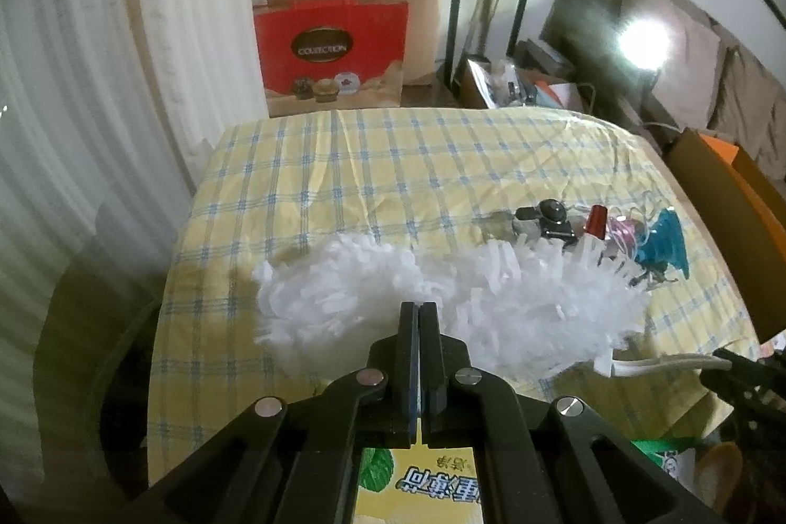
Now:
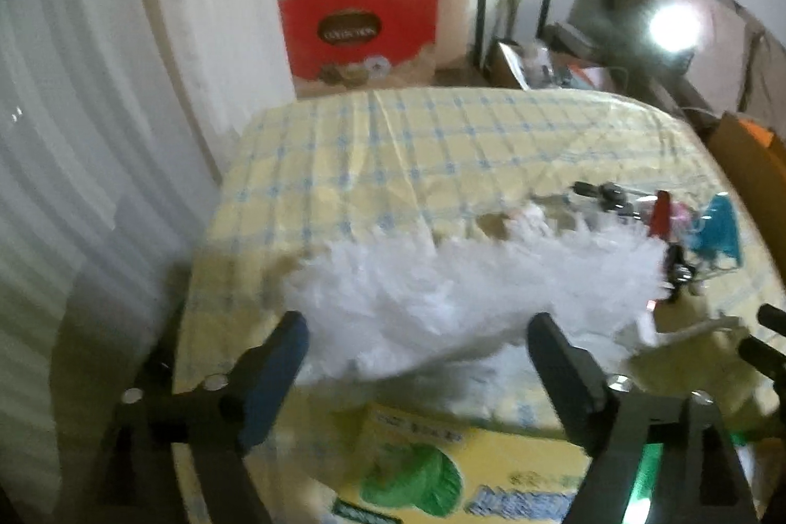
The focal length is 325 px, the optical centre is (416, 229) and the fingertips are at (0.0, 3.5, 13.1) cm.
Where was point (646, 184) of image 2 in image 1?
[593, 200]
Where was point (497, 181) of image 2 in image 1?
[444, 199]
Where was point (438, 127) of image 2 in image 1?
[394, 147]
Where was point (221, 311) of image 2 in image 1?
[192, 314]
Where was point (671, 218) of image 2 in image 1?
[613, 233]
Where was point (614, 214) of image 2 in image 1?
[552, 230]
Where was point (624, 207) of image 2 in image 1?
[563, 223]
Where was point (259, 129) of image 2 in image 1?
[230, 146]
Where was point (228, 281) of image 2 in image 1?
[199, 287]
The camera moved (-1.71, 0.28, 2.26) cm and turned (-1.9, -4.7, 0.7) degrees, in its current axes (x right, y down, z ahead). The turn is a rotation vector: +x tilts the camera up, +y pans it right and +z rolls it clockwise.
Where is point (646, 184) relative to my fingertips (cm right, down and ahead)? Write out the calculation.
In image 1: (593, 200)
Lens distortion: too large to triangulate
Depth by eye ~ 25.5 cm
Right of the camera ~ 22.3 cm
Down from the camera ~ -4.3 cm
From the fingertips = (right, down, depth) - fingertips = (22.3, -4.3, 25.5) - (0.0, 3.5, 13.1) = (22.3, -7.8, 12.4) cm
Between the fingers? no
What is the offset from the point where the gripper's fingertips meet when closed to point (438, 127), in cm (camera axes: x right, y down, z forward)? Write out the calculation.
In image 1: (394, 147)
Lens distortion: too large to triangulate
Depth by eye ~ 28.6 cm
Right of the camera ~ 2.0 cm
Down from the camera ~ -9.3 cm
From the fingertips = (right, down, depth) - fingertips = (2.0, -9.3, 28.6) - (0.0, 3.5, 13.1) = (2.0, -12.8, 15.5) cm
Between the fingers? no
